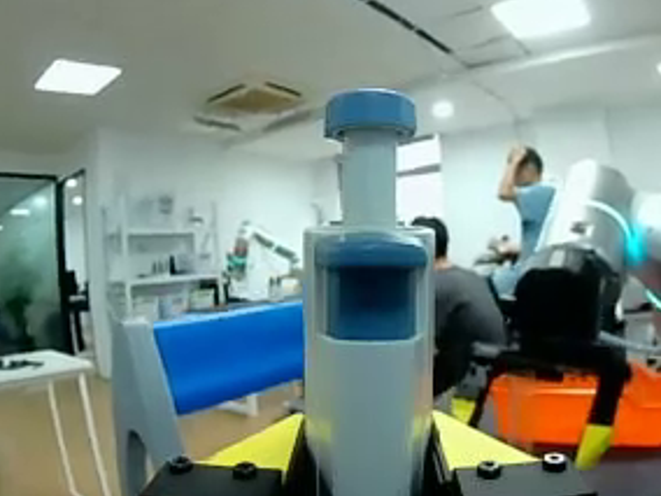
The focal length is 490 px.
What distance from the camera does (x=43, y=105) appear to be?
3.83 m

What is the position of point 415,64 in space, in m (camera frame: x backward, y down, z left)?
(-3.958, -1.564, -0.710)

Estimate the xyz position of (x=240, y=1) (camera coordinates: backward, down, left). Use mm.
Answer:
(-2707, -1491, 565)

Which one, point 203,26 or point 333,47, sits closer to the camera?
point 203,26

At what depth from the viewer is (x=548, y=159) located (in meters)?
5.11

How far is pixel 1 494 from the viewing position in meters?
1.86

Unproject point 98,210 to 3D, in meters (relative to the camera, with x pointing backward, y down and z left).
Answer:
(-4.566, -0.357, 2.326)

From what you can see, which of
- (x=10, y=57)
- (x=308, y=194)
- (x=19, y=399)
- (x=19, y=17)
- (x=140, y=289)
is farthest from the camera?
(x=308, y=194)

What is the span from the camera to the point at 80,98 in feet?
12.64

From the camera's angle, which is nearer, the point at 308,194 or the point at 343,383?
the point at 343,383

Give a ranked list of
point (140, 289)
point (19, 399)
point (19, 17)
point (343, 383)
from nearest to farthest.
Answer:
point (343, 383) → point (19, 17) → point (19, 399) → point (140, 289)

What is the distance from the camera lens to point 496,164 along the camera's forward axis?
18.134 feet

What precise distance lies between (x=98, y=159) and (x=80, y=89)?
107.5 cm

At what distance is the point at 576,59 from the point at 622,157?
1.65m

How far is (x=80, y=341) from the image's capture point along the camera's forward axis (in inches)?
217.85

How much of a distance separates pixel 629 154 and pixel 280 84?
374.0 centimetres

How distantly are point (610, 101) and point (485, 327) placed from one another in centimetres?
412.4

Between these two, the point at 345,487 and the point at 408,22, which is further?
the point at 408,22

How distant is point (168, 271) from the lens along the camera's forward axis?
197.46 inches

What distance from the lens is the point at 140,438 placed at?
0.33 m

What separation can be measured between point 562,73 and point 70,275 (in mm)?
5833

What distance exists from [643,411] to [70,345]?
20.190 feet

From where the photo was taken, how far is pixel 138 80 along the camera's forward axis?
3686mm
